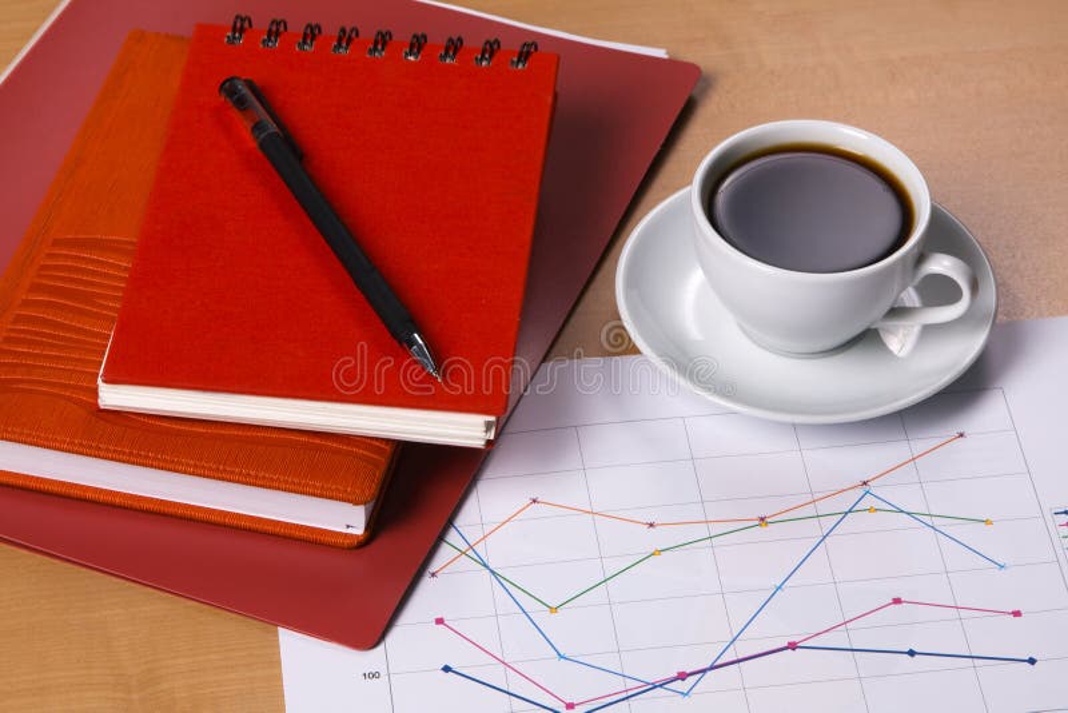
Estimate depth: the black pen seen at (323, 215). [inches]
24.8 in

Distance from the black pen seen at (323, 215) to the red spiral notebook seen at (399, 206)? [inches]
1.2 in

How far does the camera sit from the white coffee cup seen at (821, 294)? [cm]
59.6 cm

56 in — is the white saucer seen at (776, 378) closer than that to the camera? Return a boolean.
True

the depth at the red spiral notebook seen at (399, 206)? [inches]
25.2 in

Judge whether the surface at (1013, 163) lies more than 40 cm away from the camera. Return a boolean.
True

